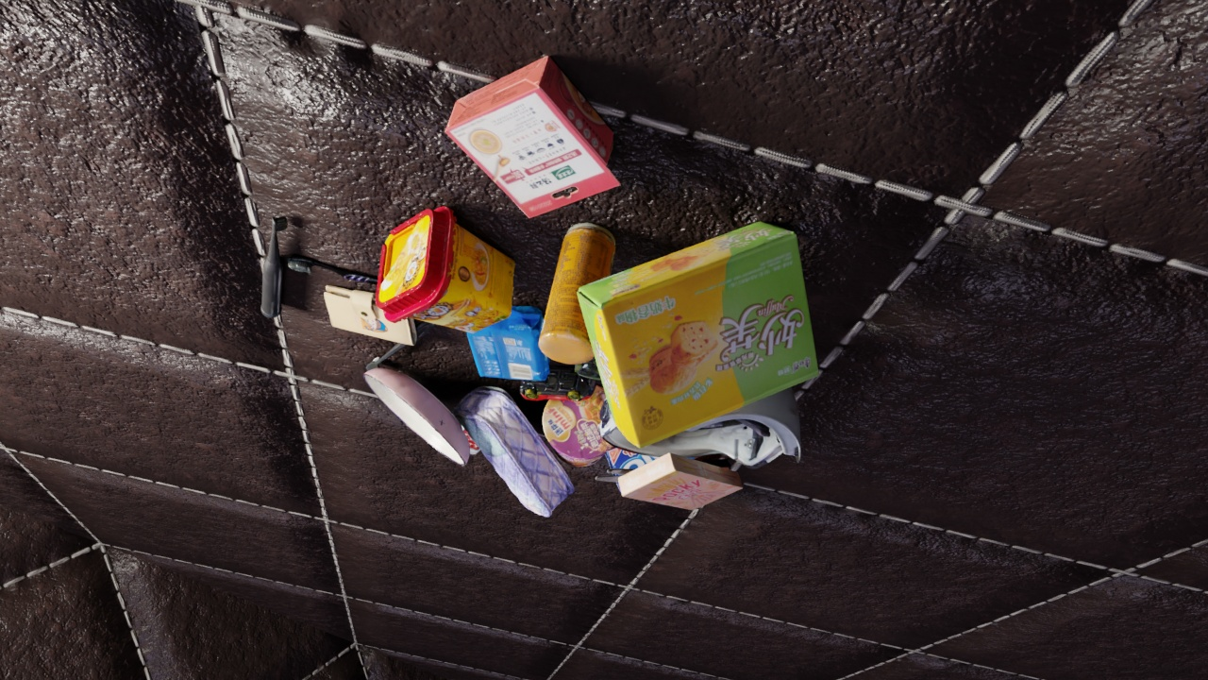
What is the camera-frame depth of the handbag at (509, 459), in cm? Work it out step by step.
Edge pixels: (471, 391), (557, 506)
Actual size parallel to the image plane ≈ 20.7 cm
Size in the image = √((557 - 471)² + (506 - 391)²) = 144 px
Focal length ≈ 870 px
Distance = focal length · actual size / size in the image = 870 · 20.7 / 144 = 125.1 cm
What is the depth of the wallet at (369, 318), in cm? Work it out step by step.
Edge pixels: (324, 302), (415, 325)
Actual size parallel to the image plane ≈ 12.2 cm
Size in the image = √((415 - 324)² + (325 - 302)²) = 94 px
Distance = focal length · actual size / size in the image = 870 · 12.2 / 94 = 112.9 cm
